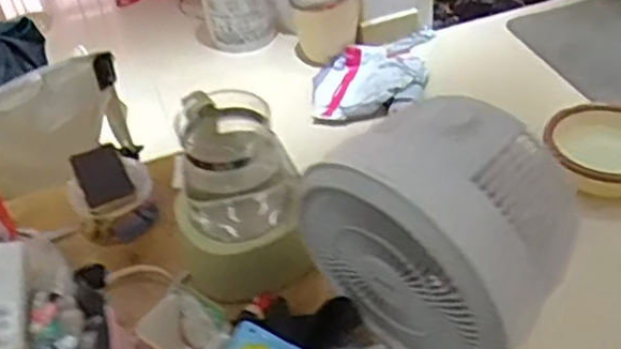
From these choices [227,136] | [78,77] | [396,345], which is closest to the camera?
[396,345]

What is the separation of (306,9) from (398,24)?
17.29 inches

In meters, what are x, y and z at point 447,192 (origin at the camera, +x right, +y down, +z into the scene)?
(0.124, 0.016, 0.662)

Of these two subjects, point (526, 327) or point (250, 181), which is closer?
point (526, 327)

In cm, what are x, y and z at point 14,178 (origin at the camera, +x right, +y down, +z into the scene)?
(-68.6, 0.8, 165.9)

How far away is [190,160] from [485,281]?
0.383 meters

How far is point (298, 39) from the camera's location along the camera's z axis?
2789mm

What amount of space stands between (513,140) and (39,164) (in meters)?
1.269

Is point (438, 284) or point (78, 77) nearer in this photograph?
point (438, 284)

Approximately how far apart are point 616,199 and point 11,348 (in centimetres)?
169.7

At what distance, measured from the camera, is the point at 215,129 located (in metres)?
0.963

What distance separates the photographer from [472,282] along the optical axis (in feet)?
2.190

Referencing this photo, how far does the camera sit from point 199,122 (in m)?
0.939

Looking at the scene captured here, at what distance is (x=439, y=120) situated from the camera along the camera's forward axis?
0.724m

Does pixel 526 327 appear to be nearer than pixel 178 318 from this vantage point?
Yes

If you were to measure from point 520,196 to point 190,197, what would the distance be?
0.421m

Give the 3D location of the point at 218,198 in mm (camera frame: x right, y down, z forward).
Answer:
(-115, 30, 905)

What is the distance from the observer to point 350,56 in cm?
269.3

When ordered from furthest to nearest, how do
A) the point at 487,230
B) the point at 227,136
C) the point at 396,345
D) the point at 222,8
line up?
the point at 222,8 → the point at 227,136 → the point at 396,345 → the point at 487,230

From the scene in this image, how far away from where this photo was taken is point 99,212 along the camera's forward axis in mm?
1025

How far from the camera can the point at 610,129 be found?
2233 millimetres

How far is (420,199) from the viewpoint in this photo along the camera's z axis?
0.654 metres

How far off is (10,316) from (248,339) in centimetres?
25.9
